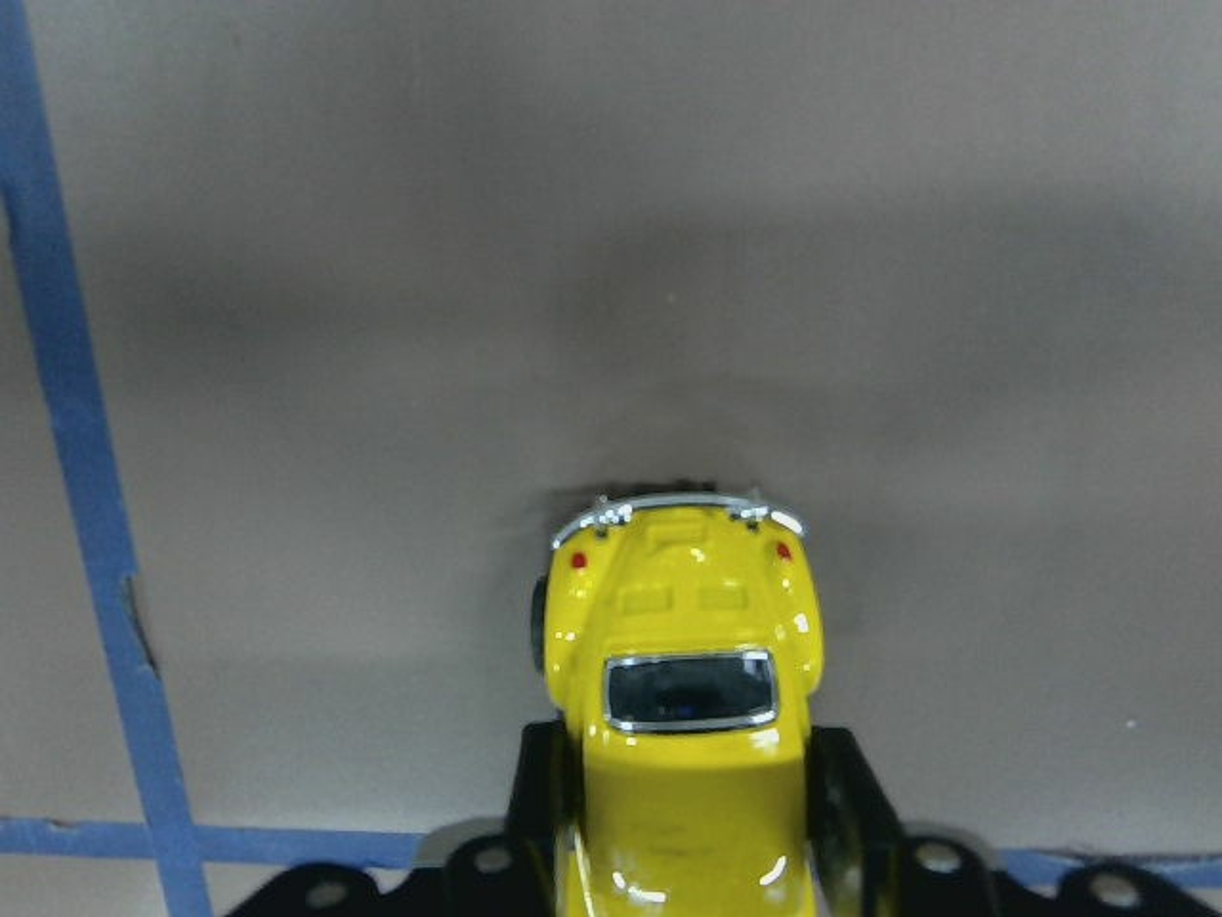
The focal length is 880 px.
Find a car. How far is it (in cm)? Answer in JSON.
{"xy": [676, 669], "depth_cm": 13.4}
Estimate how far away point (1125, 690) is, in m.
0.165
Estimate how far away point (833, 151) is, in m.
0.132
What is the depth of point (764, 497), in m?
0.153
